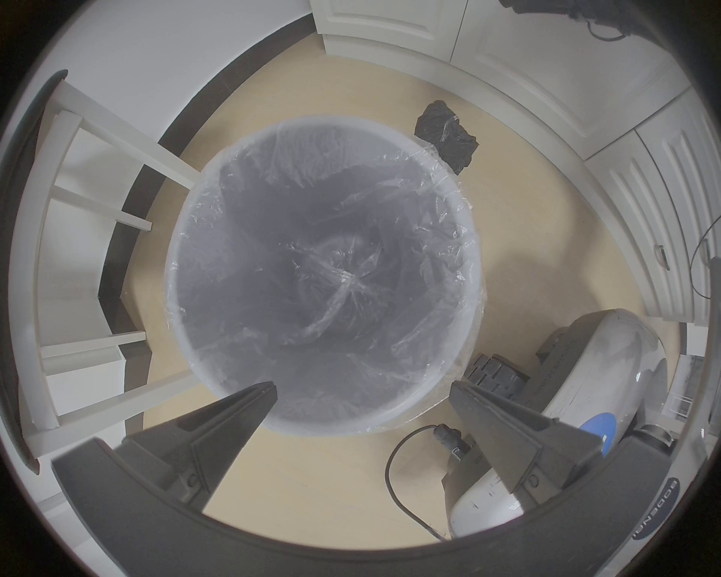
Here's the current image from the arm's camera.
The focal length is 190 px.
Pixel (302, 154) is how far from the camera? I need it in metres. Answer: 0.126
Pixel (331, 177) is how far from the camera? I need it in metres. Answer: 0.150
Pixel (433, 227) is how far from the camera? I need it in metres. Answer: 0.130
